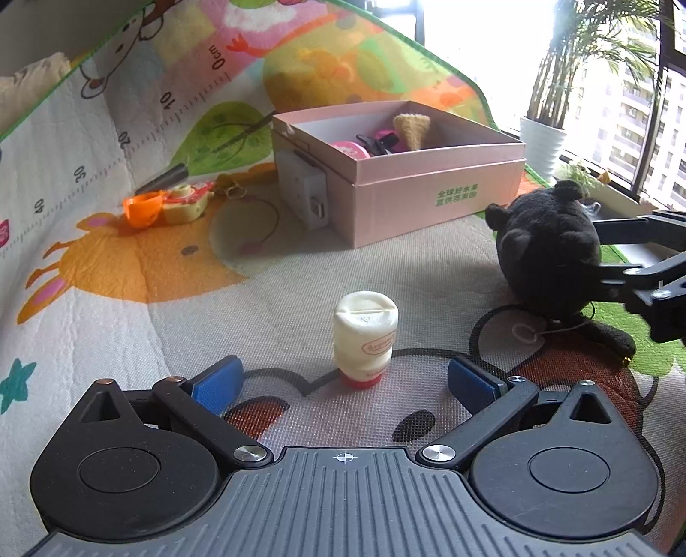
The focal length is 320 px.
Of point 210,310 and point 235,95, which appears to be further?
point 235,95

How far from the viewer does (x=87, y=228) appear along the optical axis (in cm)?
26.6

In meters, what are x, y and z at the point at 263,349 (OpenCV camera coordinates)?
(-0.043, 0.036, 0.167)

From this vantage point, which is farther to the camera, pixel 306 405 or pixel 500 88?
pixel 500 88

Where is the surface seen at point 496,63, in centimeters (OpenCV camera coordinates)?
(121.0, -173.7, 189.2)

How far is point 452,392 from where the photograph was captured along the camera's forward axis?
133 millimetres

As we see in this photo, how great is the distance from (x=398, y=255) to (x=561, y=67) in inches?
76.28

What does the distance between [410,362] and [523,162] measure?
0.245m

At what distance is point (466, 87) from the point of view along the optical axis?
44.3cm

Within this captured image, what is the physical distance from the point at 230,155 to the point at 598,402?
18.33 inches

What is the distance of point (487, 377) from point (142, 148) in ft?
1.777

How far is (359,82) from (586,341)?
1.434 feet

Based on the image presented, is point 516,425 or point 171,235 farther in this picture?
point 171,235

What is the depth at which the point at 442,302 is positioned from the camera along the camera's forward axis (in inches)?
7.67

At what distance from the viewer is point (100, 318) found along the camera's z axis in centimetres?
17.4

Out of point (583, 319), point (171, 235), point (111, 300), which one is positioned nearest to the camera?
point (583, 319)

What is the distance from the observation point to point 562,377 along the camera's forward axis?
0.475ft

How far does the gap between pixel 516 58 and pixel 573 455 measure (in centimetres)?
275.9

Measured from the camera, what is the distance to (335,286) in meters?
0.206

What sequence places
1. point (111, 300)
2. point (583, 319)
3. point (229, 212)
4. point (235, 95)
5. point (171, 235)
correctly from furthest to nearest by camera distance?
point (235, 95) → point (229, 212) → point (171, 235) → point (111, 300) → point (583, 319)

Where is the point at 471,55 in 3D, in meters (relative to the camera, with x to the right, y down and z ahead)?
(1.049, -1.867, 1.995)

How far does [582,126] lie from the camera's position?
1.514m

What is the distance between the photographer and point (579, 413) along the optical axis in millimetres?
68
